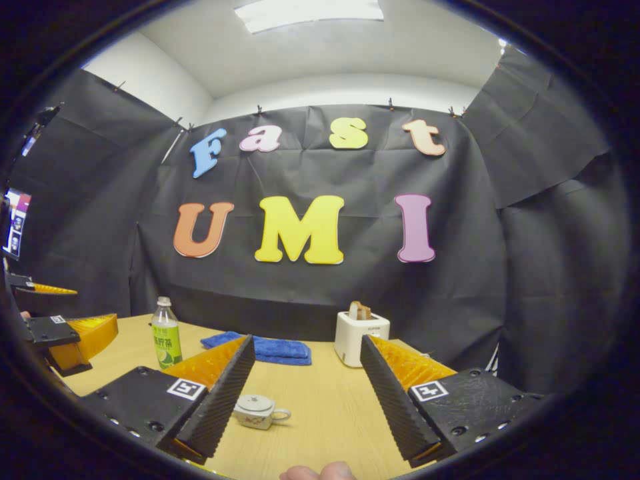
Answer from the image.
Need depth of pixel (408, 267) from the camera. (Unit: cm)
Roughly 76.1 cm.
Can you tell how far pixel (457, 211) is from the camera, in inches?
Roughly 30.2 in.
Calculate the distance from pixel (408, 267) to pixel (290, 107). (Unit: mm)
Roughly 1330 mm.
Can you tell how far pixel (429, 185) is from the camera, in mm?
Roughly 811 mm.
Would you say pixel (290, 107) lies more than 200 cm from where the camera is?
No.
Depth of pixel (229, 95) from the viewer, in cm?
Roughly 187.9 cm.
